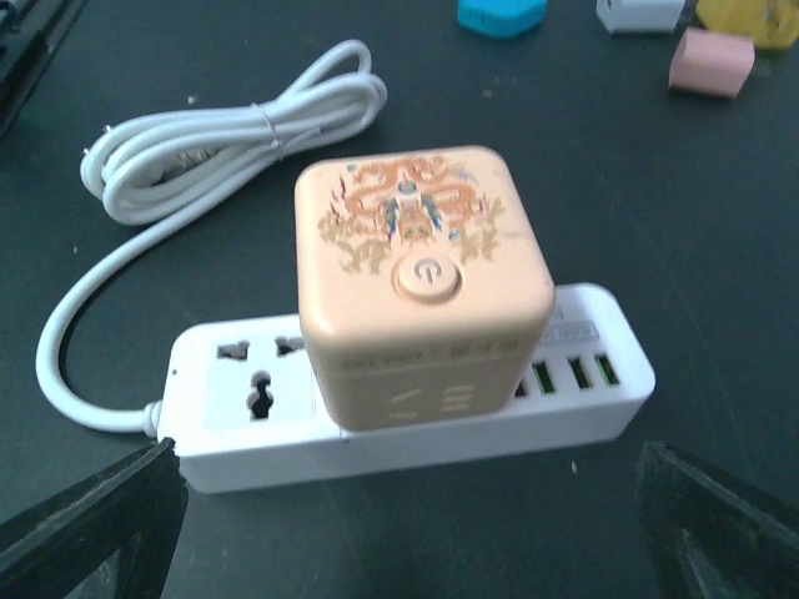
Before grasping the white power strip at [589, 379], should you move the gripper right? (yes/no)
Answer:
Yes
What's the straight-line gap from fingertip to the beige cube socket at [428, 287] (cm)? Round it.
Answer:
4 cm
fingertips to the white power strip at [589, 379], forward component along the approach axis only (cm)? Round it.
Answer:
6 cm
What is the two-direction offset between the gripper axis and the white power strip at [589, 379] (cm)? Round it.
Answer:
Right: 6 cm and down: 2 cm
